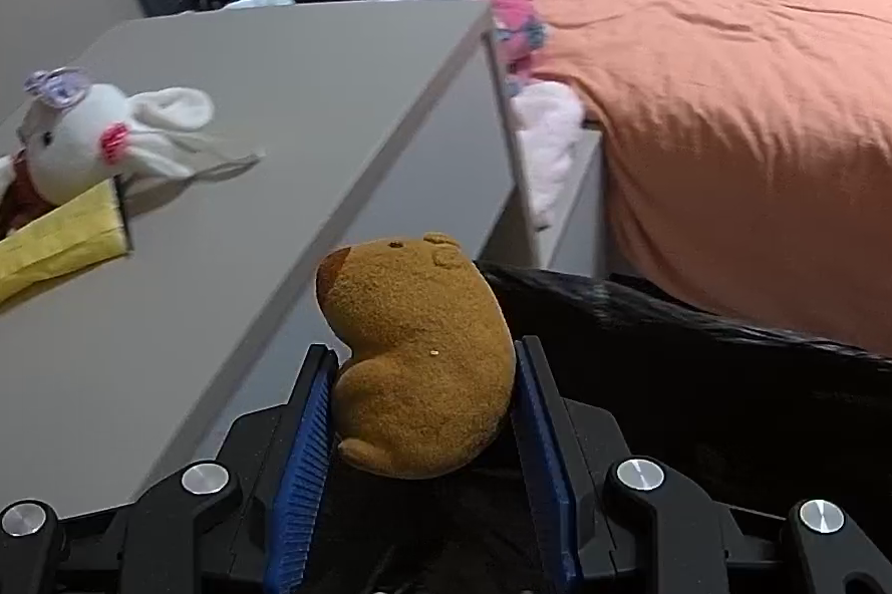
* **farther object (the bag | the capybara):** The bag
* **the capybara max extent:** 44 mm
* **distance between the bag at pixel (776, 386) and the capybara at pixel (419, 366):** 258 mm
